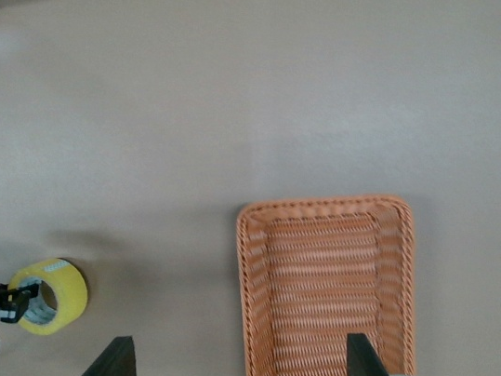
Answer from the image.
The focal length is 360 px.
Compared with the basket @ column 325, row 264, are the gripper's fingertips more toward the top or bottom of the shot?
bottom

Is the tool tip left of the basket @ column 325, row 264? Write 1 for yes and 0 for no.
1

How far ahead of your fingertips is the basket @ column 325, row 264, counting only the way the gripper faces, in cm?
roughly 39.4 cm

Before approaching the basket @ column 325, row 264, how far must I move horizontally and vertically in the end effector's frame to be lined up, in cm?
right 10.9 cm / down 7.2 cm

